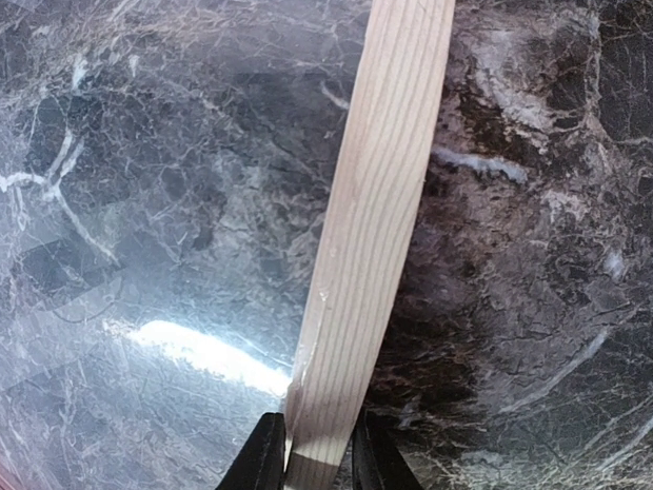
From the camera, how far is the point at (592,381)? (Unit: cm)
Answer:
Its depth is about 8.7 cm.
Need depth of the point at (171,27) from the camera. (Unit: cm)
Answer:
9.8 cm from the camera.
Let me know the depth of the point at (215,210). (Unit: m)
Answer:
0.102 m or so.
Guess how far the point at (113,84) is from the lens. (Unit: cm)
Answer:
I'd say 10.5 cm.
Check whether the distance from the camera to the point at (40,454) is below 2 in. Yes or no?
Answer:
No
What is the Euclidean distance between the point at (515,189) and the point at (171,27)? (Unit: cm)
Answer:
11.8 cm or so.
